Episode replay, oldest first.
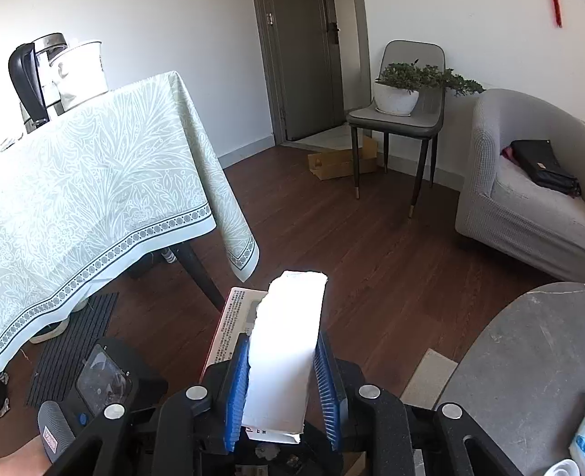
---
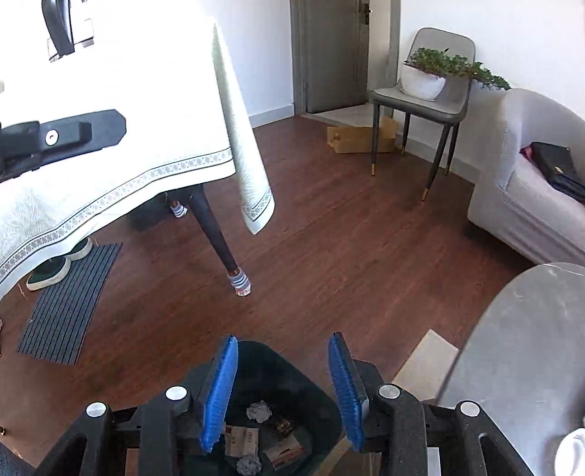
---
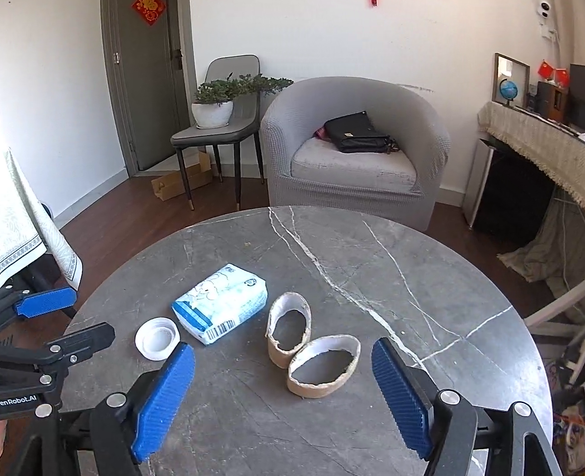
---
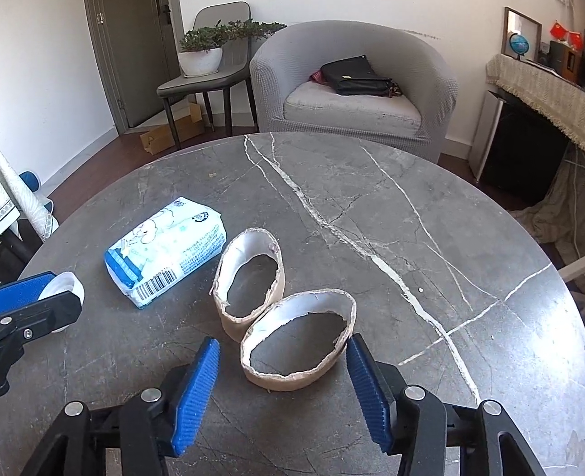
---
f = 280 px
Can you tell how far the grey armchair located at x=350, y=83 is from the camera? It's about 94.5 cm away.
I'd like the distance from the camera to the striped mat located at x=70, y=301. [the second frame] Depth: 78.4 cm.
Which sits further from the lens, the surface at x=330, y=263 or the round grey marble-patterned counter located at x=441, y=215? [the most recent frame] The round grey marble-patterned counter located at x=441, y=215 is further.
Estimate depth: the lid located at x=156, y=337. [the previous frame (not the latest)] It's 21.2 cm away.
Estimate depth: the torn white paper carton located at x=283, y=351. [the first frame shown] Close to 10.0 cm.
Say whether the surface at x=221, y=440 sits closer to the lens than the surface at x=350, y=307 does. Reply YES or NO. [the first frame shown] YES
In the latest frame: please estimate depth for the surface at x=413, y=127 Around 83.5 cm.
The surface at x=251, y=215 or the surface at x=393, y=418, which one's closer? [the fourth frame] The surface at x=393, y=418, by the look of it.
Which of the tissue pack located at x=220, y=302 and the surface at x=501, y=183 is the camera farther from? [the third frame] The surface at x=501, y=183.
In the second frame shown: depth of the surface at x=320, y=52 Estimated at 190.3 cm.
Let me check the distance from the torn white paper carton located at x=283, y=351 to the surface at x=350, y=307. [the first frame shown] That's roughly 79.3 cm.
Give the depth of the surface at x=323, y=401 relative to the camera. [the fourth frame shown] I'd estimate 10.9 cm.
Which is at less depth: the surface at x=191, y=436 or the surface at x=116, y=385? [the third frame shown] That would be the surface at x=191, y=436.
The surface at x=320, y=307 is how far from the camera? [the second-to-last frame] The surface at x=320, y=307 sits about 24.6 cm away.
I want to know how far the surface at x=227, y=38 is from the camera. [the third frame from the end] It's roughly 145.6 cm from the lens.
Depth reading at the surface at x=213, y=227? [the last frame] About 16.3 cm from the camera.
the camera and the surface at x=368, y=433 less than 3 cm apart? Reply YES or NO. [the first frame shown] NO
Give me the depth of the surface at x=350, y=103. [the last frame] The camera is 87.4 cm from the surface at x=350, y=103.
